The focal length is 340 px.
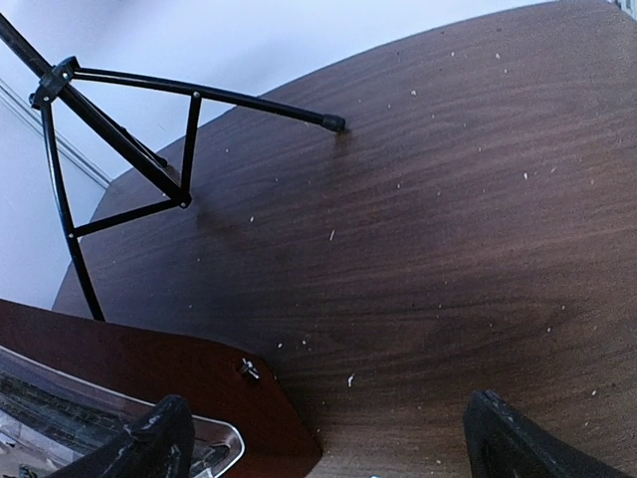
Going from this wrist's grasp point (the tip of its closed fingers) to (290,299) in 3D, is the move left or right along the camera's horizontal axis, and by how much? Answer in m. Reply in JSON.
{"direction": "left", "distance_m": 0.028}

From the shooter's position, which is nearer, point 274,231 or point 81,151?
point 274,231

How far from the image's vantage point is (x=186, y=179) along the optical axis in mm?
379

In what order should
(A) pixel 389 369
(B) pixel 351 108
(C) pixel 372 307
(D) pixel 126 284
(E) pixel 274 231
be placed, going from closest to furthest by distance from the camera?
(A) pixel 389 369 → (C) pixel 372 307 → (E) pixel 274 231 → (B) pixel 351 108 → (D) pixel 126 284

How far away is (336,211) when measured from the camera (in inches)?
11.78

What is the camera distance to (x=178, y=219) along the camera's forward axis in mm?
439

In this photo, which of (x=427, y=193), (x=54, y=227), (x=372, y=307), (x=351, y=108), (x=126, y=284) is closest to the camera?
(x=372, y=307)

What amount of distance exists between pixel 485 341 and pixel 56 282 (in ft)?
2.877

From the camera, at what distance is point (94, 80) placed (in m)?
0.264

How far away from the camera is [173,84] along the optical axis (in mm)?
291

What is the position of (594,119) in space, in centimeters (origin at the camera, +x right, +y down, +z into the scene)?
(23.3, -10.0, 21.2)

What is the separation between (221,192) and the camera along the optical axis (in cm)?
41.9

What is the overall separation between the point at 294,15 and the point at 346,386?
0.484 meters

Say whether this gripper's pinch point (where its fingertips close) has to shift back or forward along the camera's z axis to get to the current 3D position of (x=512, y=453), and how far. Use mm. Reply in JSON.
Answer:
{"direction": "back", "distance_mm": 30}

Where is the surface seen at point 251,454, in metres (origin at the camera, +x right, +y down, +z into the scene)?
(-0.037, 0.112, 0.146)

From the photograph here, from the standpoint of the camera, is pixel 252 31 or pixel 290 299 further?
pixel 252 31

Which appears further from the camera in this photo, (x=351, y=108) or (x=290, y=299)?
(x=351, y=108)

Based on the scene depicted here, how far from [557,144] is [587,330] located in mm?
151

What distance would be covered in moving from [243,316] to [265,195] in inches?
5.50

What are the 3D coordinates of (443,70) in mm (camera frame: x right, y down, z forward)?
(139, -191, 341)

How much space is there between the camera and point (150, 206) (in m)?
0.382

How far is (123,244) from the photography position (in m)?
0.500

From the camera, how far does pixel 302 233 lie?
30.6 cm

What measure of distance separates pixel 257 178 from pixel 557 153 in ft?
1.037

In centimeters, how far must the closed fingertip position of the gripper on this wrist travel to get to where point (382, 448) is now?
11.3

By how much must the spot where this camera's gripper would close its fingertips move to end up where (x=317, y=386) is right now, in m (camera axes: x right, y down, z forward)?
(-0.006, 0.049, 0.125)

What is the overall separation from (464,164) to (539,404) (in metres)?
0.189
